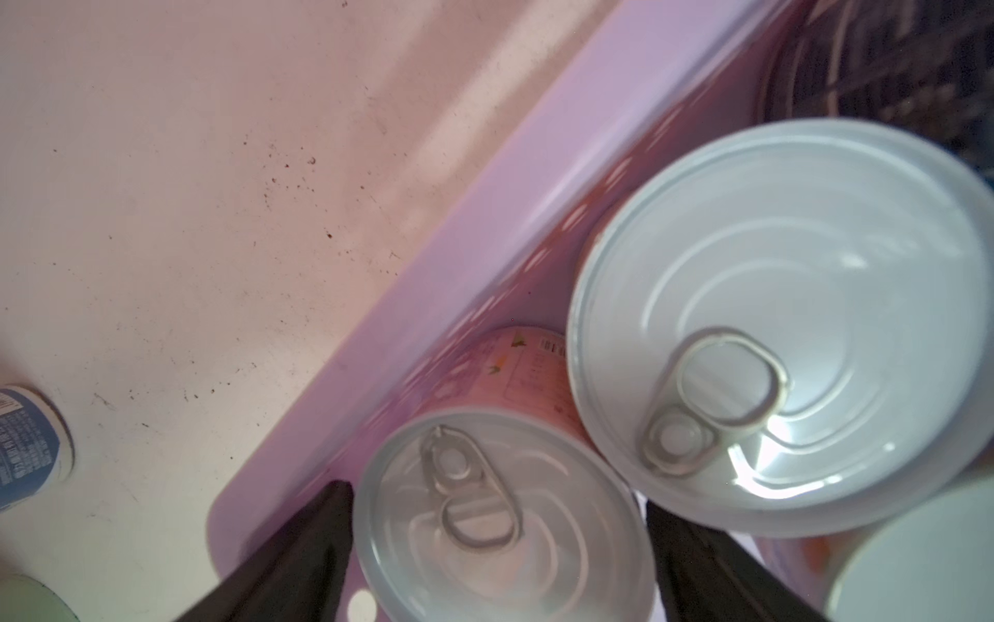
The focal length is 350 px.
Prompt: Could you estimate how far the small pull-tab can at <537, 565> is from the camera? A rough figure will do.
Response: Looks like 3 inches.

